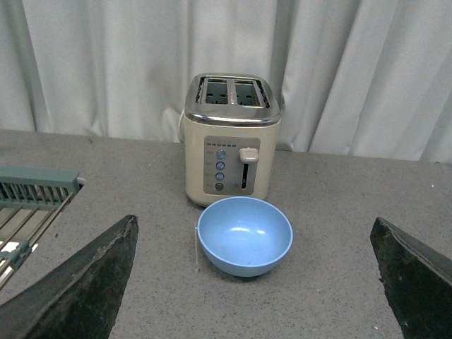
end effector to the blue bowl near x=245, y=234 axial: 0.267m.
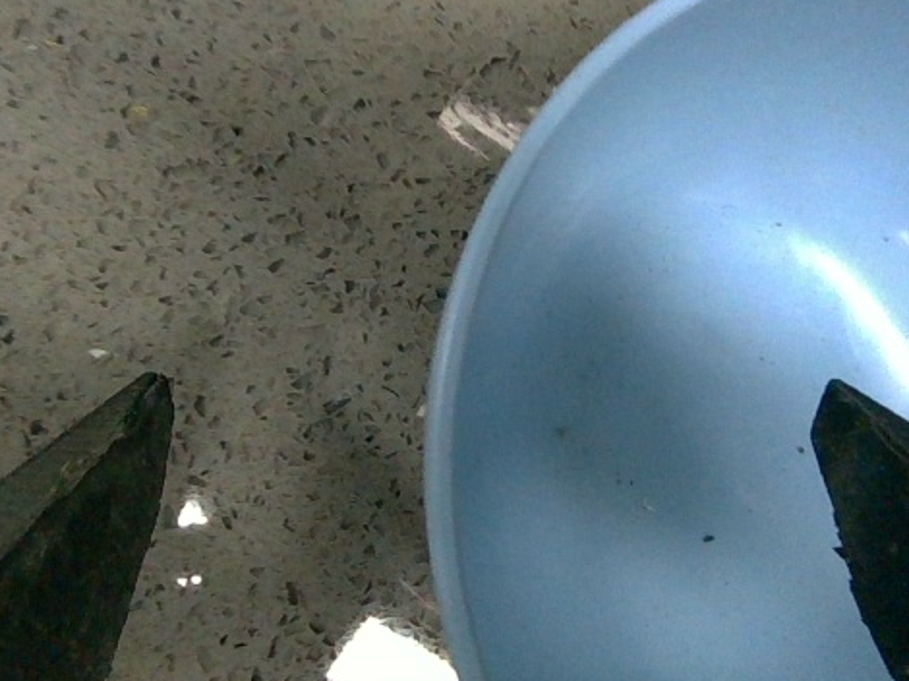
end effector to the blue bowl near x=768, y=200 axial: 0.047m.
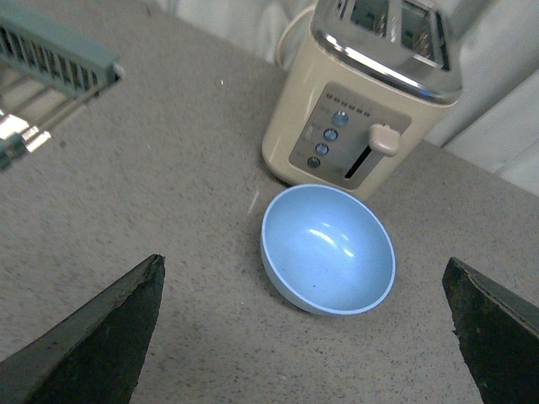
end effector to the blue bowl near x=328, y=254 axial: 0.213m.
